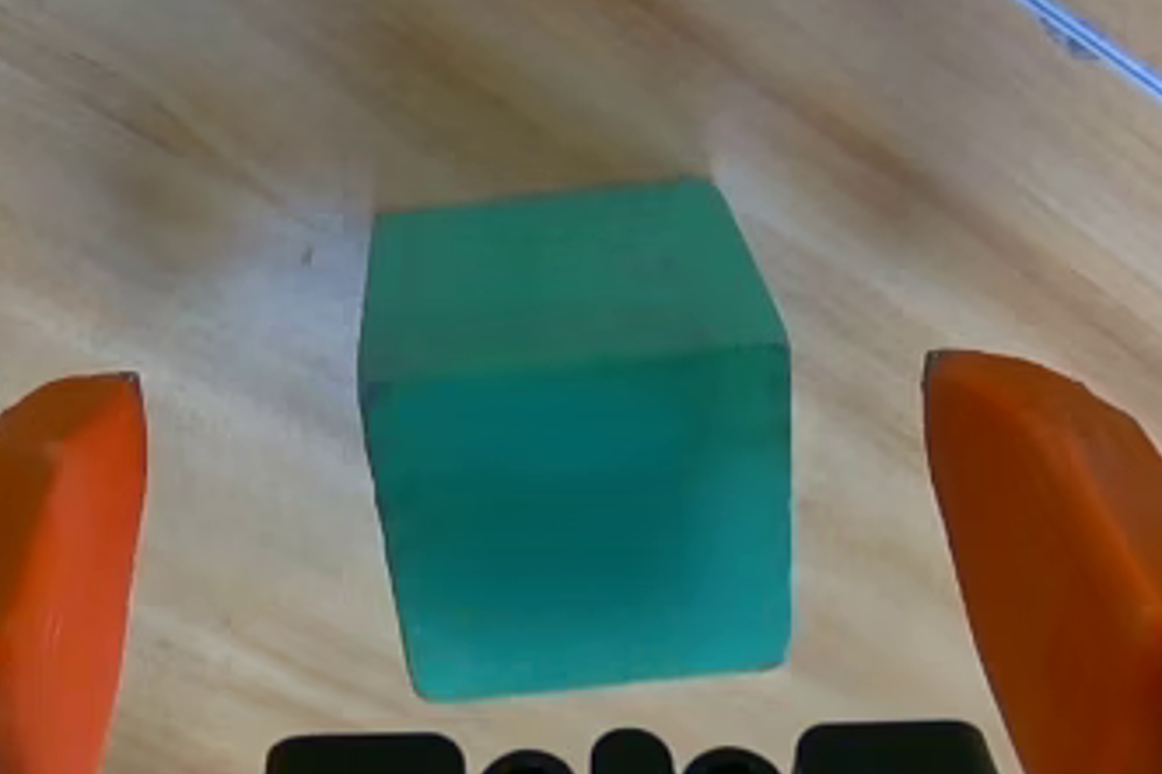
Give me the range from the camera to the cube.
Roughly 13.0 cm
width of the cube?
Roughly 3.9 cm
